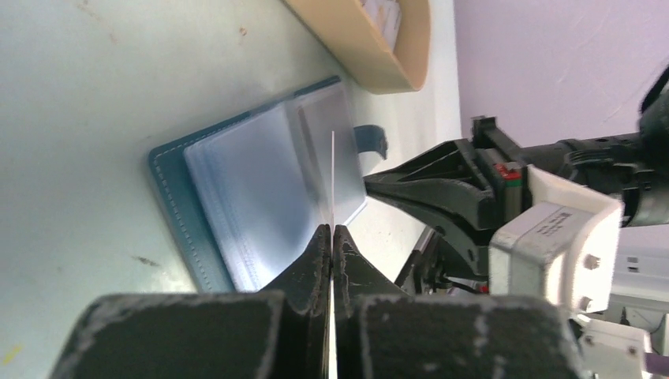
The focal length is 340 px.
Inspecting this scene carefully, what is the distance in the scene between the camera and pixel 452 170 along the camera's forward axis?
0.786 feet

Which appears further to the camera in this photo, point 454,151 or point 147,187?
point 454,151

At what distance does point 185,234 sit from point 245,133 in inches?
2.29

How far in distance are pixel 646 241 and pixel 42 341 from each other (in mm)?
839

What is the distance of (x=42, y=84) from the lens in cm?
10.0

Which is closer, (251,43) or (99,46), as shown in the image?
(99,46)

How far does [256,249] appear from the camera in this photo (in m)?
0.17

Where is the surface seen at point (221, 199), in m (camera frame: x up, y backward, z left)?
(-0.004, -0.157, 0.053)

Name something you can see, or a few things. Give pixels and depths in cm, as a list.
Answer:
- open card holder (177, 206): 13.9 cm
- counter (95, 95): 11.2 cm

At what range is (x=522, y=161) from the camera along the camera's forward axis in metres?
0.18

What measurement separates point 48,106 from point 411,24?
0.899ft

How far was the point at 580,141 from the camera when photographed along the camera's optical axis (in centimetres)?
19.9

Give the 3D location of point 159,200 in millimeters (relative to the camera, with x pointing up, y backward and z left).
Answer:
(-4, -133, 70)

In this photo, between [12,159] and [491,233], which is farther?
[491,233]

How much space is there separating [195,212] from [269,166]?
5.0 cm

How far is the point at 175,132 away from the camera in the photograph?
13.8 centimetres

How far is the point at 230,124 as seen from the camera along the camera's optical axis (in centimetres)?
16.3

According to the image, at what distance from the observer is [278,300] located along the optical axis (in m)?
0.03
